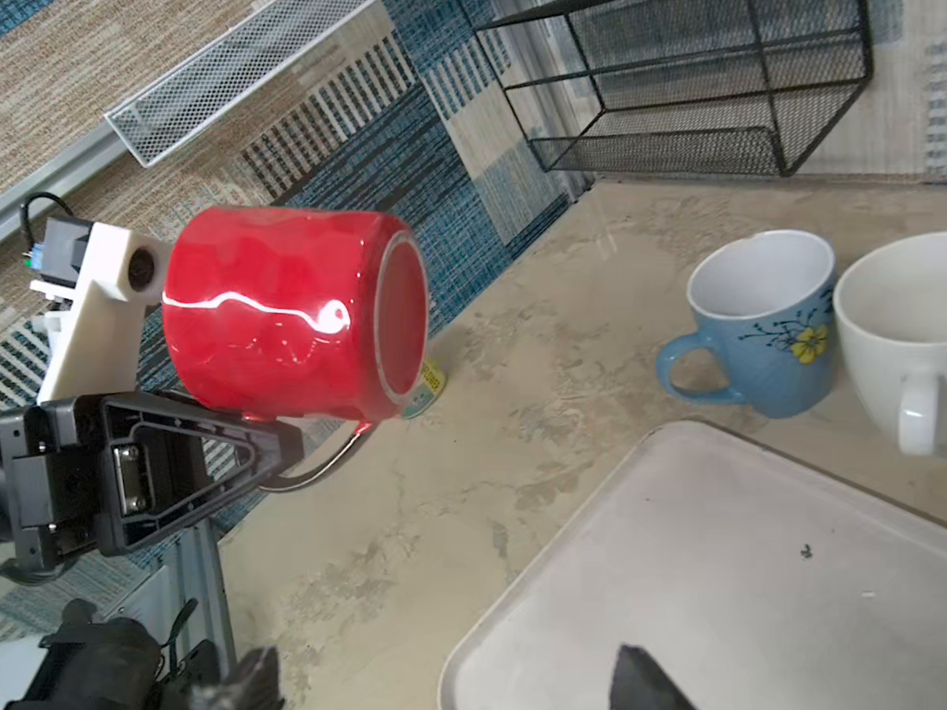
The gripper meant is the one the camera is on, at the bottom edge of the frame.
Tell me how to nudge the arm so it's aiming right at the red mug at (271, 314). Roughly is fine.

Move 7 centimeters left and 2 centimeters up to align with the red mug at (271, 314).

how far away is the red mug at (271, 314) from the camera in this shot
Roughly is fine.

I'd estimate 21 centimeters.

